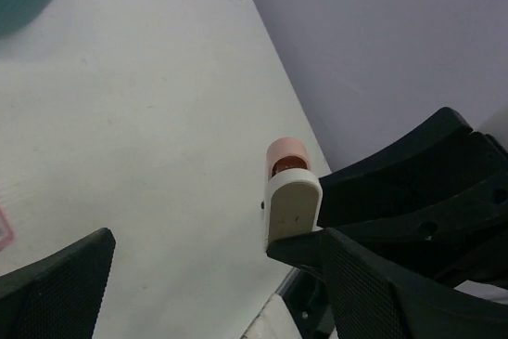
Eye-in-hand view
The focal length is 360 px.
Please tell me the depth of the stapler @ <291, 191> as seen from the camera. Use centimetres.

That's 17 cm.

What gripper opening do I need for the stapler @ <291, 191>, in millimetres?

That'd be about 27 mm.

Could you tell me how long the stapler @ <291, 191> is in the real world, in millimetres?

Estimated 51 mm.

